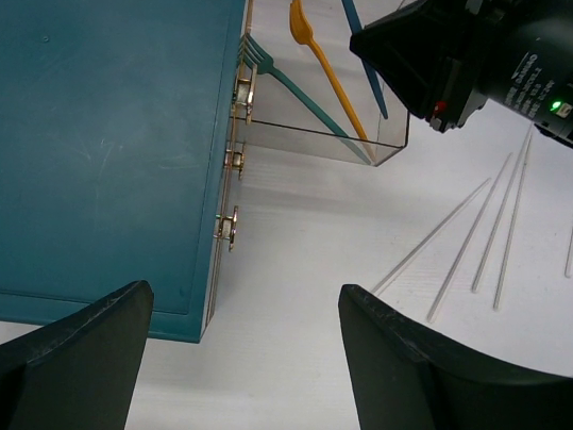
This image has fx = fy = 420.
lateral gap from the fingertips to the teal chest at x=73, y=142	left 10.3 cm
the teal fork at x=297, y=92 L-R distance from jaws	right 4.7 cm
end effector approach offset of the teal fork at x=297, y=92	37.2 cm
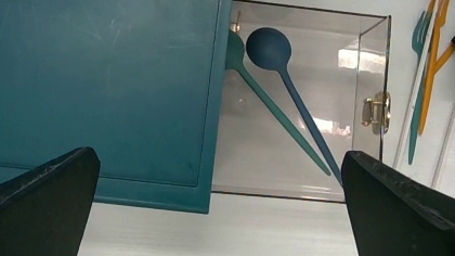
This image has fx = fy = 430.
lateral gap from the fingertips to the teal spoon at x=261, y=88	right 3.0 cm
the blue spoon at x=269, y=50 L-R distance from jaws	right 3.5 cm
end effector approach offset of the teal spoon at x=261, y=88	19.1 cm
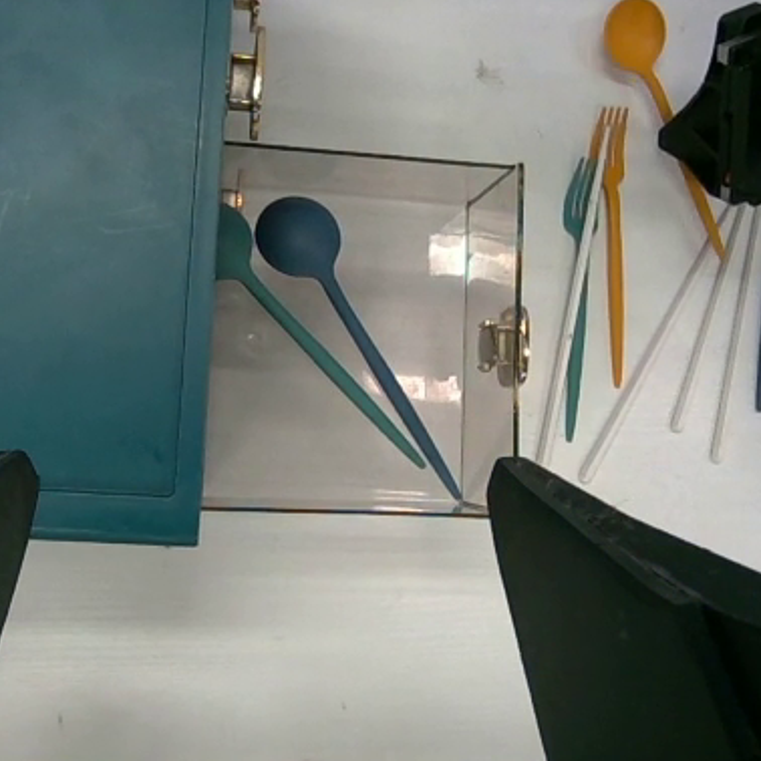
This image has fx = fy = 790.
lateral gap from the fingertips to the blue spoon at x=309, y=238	right 1.3 cm
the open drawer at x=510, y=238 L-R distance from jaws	right 14.3 cm
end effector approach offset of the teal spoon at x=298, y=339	18.6 cm
